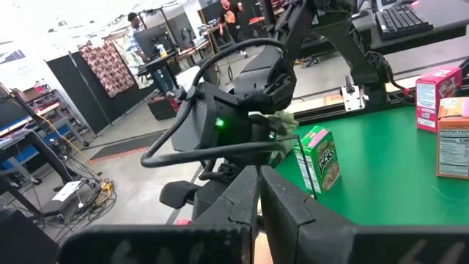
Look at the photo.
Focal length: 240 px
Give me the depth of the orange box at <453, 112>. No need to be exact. Approx. 14 in
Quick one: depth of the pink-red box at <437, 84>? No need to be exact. Approx. 18 in
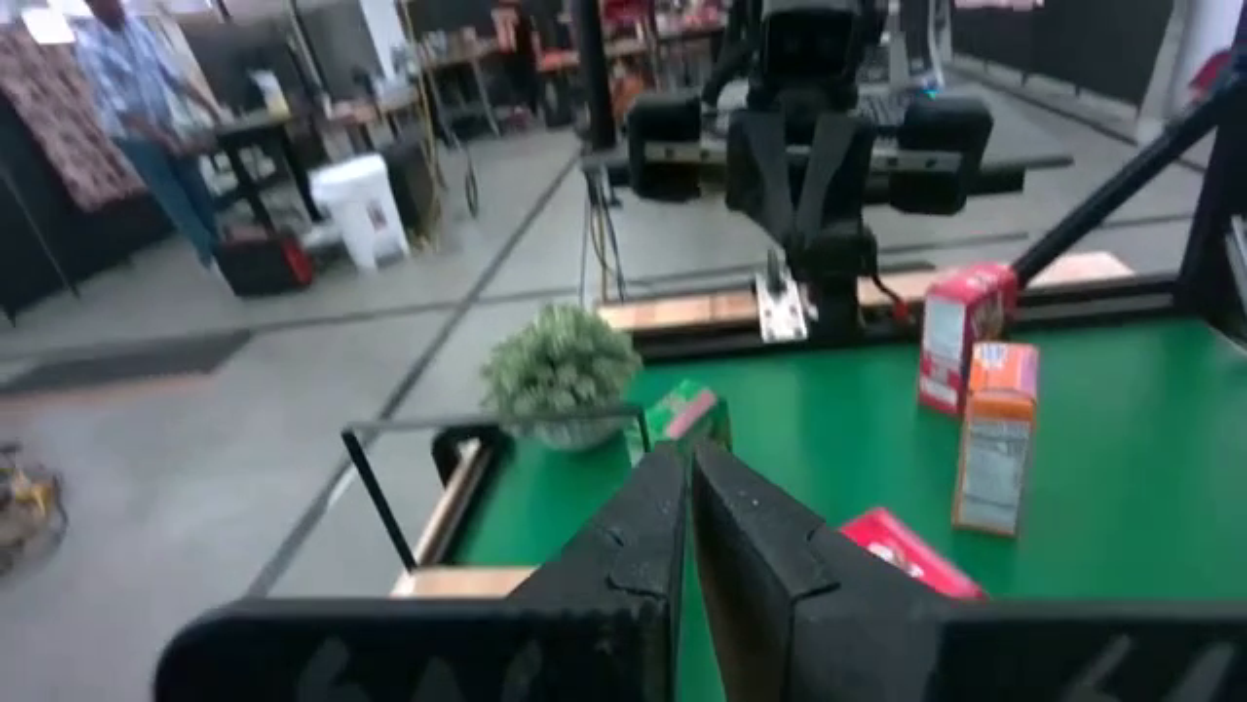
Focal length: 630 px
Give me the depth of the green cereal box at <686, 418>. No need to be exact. Approx. 18 in
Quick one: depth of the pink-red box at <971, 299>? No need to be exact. Approx. 20 in
